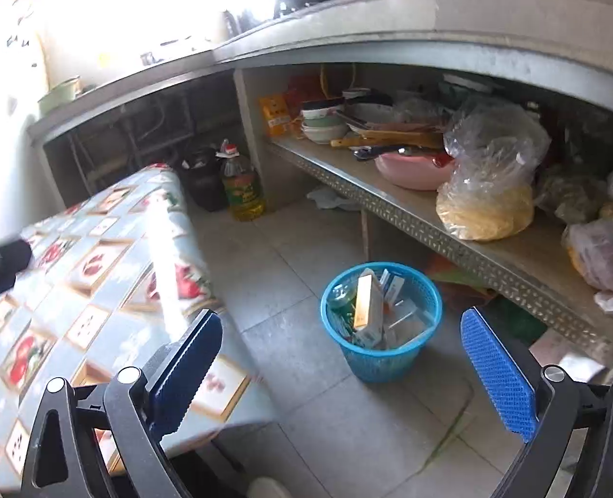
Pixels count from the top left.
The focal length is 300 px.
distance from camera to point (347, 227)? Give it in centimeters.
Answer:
116.8
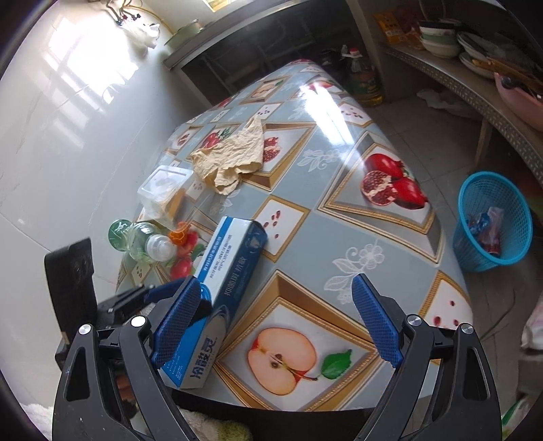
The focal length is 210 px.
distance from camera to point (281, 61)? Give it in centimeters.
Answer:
110.9
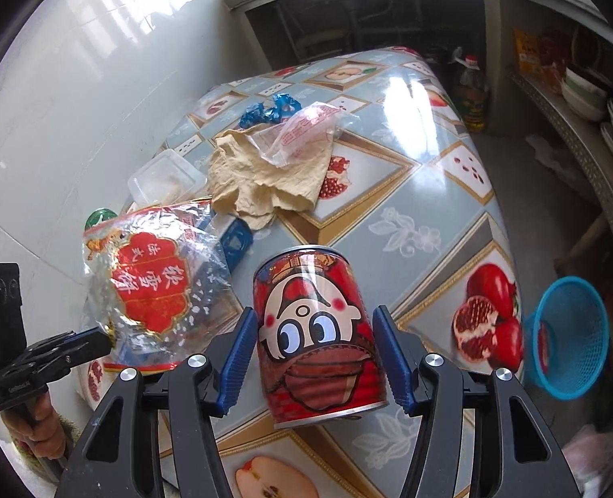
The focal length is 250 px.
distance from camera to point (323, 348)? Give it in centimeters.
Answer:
9.2
